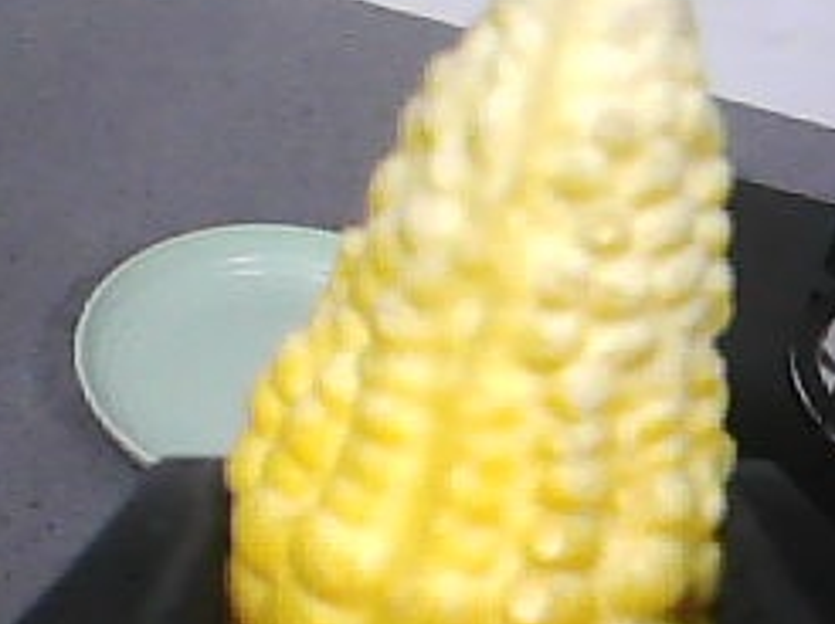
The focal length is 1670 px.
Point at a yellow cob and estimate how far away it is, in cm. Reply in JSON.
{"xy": [483, 456], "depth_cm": 10.5}
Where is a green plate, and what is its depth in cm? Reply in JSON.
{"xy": [195, 310], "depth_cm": 82.2}
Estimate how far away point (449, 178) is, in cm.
10.9
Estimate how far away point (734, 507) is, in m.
0.112
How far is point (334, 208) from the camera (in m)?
0.922
